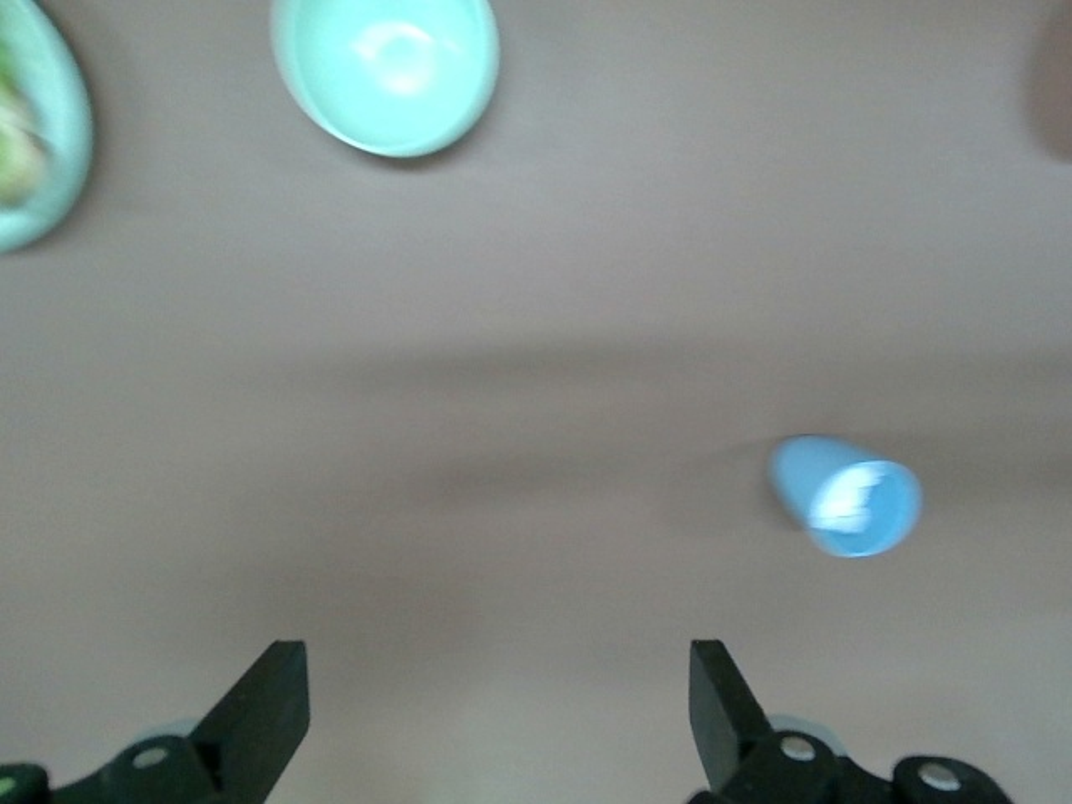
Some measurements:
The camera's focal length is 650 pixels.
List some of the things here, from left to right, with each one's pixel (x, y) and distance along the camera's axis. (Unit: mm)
1. turquoise plate: [49, 77]; 443 mm
2. turquoise bowl: [384, 77]; 464 mm
3. blue cup: [855, 501]; 524 mm

